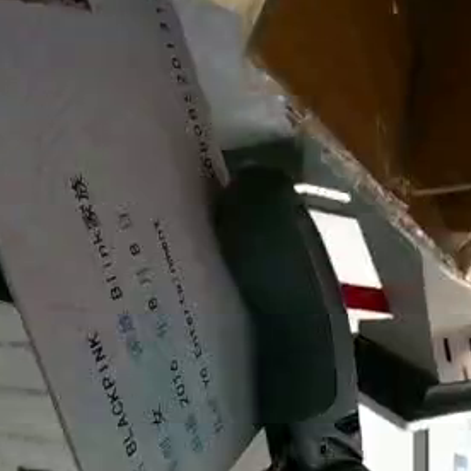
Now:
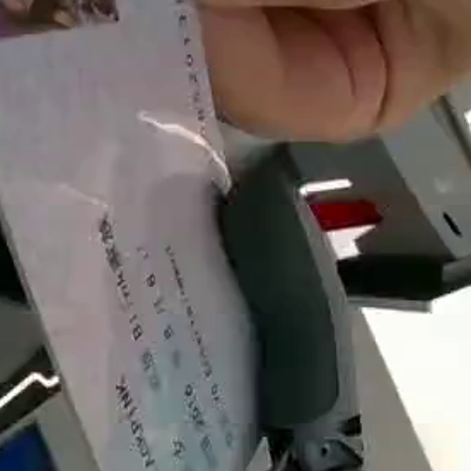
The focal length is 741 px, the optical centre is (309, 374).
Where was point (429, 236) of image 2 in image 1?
[426, 351]
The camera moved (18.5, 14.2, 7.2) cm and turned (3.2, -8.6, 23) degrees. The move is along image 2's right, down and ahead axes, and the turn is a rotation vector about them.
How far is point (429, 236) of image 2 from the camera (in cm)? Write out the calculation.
Match in image 1: (426, 351)
Lens distortion: small
With the camera's turn undone = (426, 351) rotated by (-3.2, 8.6, -23) degrees = (529, 323)
Shift in x = 529 - 429 = 100 px
Pixels from centre = 529 - 309 = 220 px
Depth = (focal length * move right - pixels from centre * move ahead) / shift = (741 * 18.5 - 220 * 7.2) / 100 = (13708.5 - 1584) / 100 = 12124.5 / 100 = 121.2 cm
